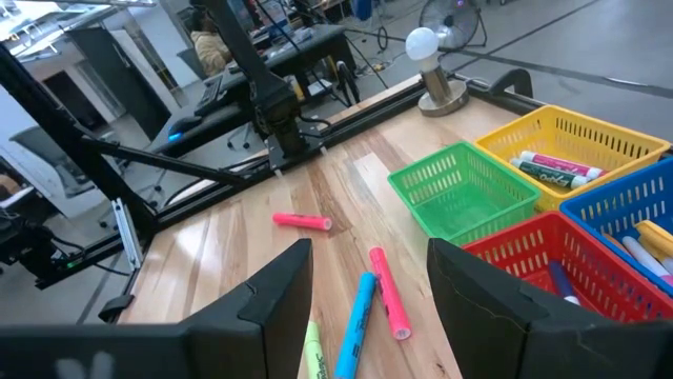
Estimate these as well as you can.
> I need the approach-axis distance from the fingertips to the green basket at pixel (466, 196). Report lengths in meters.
About 0.318 m along the axis.
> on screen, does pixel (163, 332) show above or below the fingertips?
Pixel (163, 332) appears below the fingertips in the photo.
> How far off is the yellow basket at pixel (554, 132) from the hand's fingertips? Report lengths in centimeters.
My estimate: 42.8 cm.
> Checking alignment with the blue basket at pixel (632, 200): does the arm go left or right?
Going by the photo, right.
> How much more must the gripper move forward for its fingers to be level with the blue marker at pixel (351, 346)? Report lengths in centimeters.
That'd be 15.3 cm.
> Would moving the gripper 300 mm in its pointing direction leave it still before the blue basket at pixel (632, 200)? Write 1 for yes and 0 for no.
0
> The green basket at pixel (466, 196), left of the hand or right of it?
Easy: right.
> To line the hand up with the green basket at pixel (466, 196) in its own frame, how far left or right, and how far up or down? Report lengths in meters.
You'd move 0.156 m to the right and 0.107 m down.
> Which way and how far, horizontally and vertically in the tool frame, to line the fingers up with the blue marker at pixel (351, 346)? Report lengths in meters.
In the gripper frame, pointing the fingers straight at the blue marker at pixel (351, 346) calls for a shift of 0.002 m to the right and 0.194 m down.
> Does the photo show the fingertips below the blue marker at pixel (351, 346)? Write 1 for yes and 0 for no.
0.
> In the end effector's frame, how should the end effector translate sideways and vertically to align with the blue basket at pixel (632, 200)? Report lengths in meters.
To line the gripper up with the blue basket at pixel (632, 200) in its own frame, it should move 0.251 m to the right and 0.058 m down.
